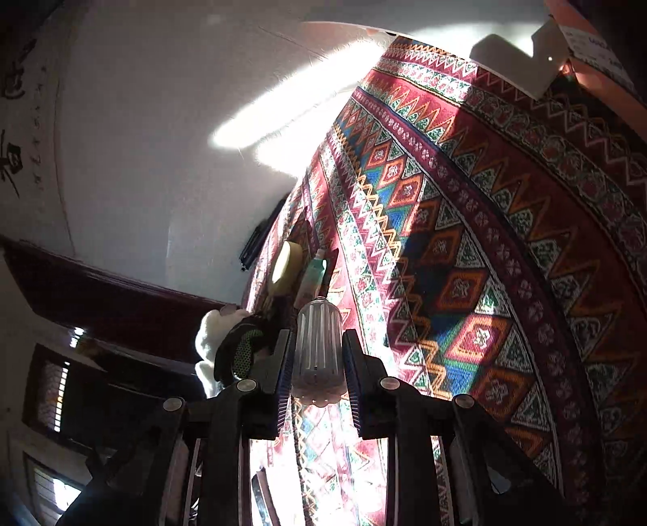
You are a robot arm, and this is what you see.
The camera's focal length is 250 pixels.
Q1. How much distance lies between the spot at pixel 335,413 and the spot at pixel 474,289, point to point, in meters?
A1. Around 0.192 meters.

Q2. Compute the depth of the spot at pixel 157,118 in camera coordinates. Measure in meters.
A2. Around 0.476 meters.

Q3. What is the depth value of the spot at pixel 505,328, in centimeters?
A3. Around 11.8 centimeters.

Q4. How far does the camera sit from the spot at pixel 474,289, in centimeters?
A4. Around 14.5 centimeters.

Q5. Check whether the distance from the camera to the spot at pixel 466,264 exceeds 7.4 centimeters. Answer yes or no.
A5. Yes.

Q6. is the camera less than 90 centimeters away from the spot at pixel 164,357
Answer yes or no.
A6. No.

